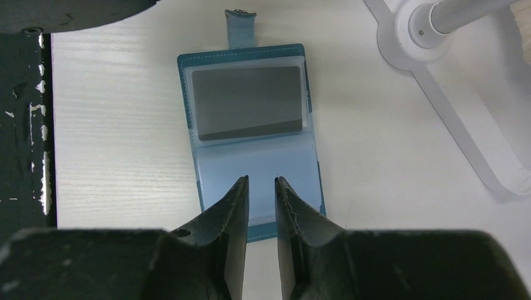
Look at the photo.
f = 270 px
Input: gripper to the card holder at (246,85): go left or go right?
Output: left
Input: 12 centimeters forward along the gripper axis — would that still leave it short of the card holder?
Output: no
